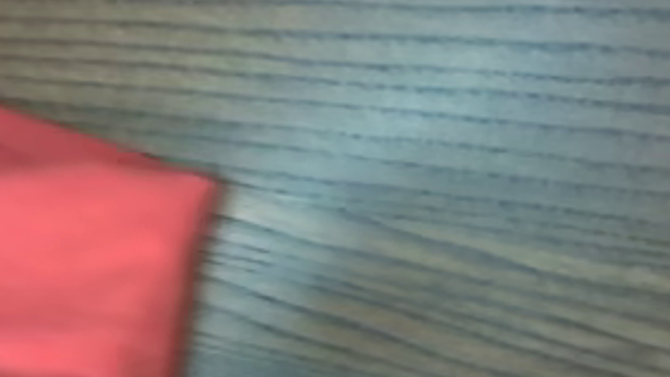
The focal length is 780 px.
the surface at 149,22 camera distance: 26.9 cm
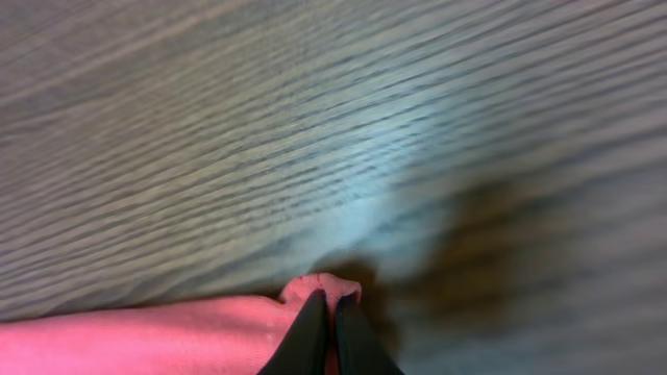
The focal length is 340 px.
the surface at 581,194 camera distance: 9.8 cm
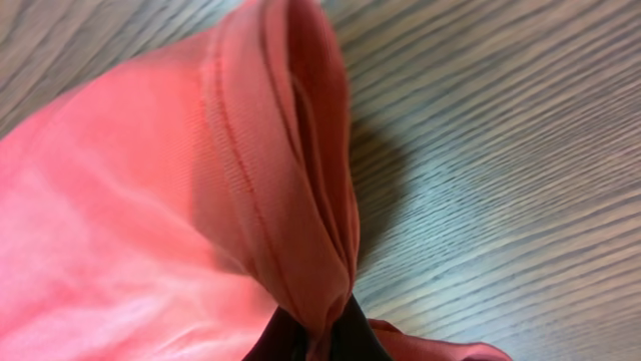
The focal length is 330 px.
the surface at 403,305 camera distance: 20.3 cm
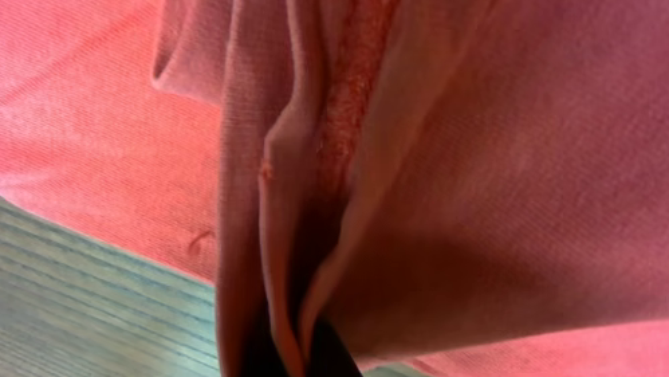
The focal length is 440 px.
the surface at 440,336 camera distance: 10.8 cm
